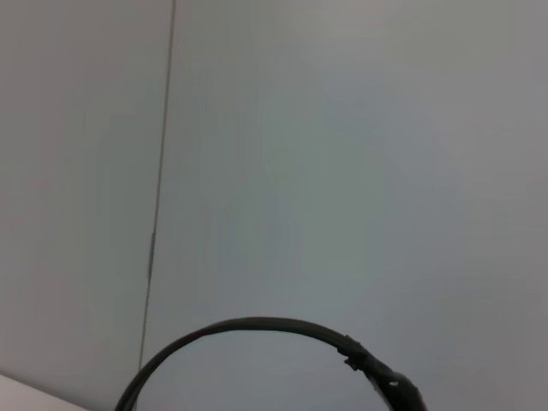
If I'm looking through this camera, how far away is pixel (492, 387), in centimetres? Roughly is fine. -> Looks like 38 centimetres.
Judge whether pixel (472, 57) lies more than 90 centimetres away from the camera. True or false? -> False.
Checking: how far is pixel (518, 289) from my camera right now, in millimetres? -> Close to 380 millimetres.
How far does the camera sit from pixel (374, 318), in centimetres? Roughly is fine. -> 43 centimetres, roughly.
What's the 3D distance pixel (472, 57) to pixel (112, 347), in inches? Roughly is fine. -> My estimate is 18 inches.
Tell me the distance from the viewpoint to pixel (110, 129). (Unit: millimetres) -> Pixel (110, 129) sits about 605 millimetres away.
